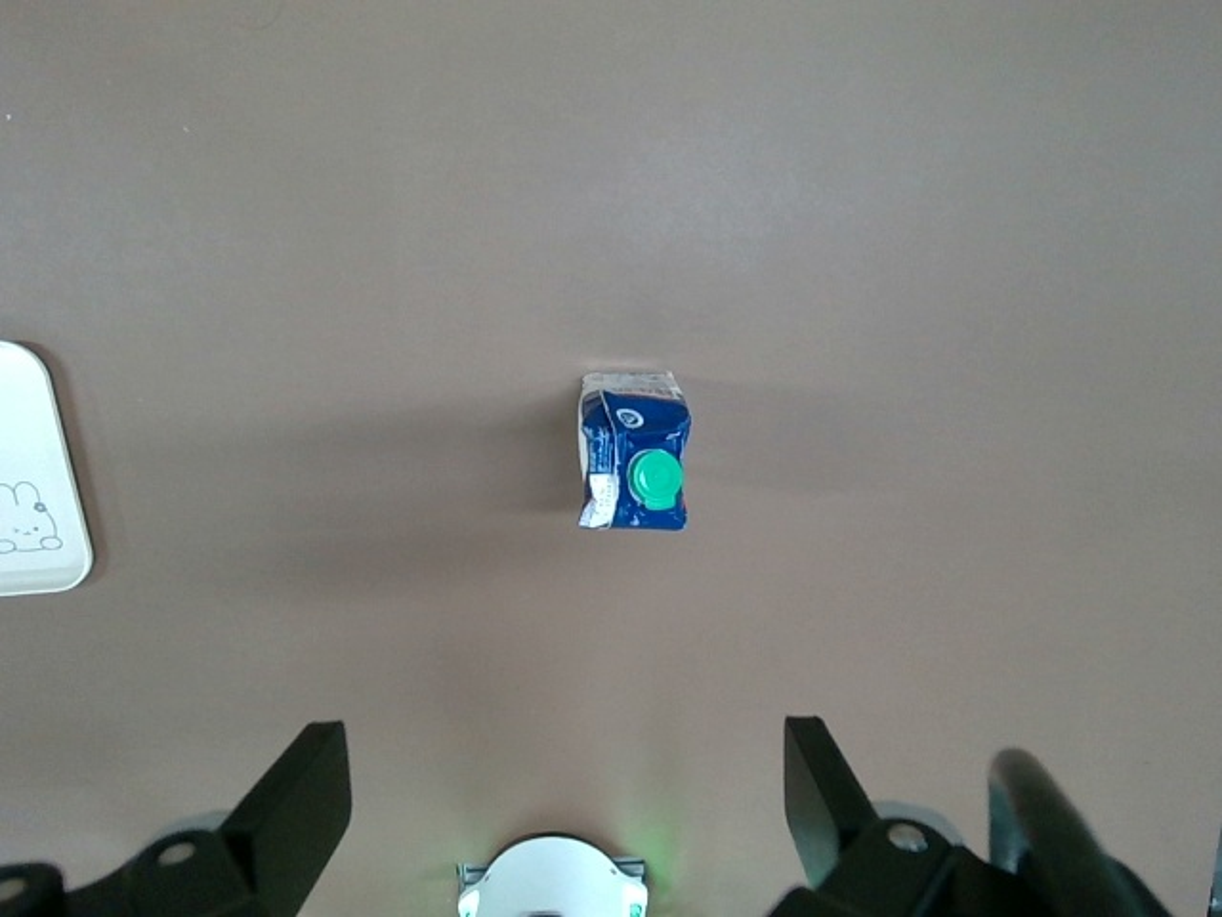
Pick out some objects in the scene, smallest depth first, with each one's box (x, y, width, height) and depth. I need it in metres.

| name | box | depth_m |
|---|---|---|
| blue milk carton | [579, 373, 112, 158] | 0.452 |
| white plastic tray | [0, 342, 92, 254] | 0.644 |

